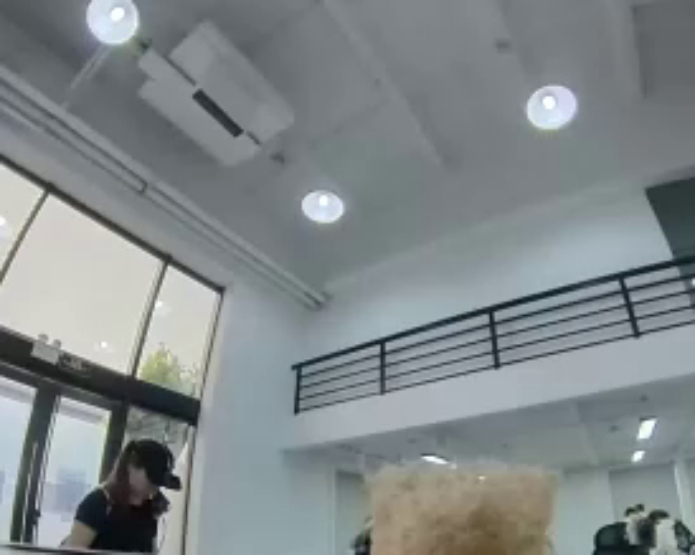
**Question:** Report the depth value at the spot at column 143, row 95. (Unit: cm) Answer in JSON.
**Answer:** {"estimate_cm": 400.8}

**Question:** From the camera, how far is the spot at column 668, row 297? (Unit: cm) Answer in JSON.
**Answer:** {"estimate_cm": 307.5}

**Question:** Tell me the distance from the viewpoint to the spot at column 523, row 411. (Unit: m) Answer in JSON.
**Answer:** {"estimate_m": 3.411}

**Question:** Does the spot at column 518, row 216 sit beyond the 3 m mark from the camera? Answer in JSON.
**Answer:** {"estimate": true}

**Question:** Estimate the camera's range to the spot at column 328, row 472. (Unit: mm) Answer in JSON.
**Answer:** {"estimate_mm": 5227}

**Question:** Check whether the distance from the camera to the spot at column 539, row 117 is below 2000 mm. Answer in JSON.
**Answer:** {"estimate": false}

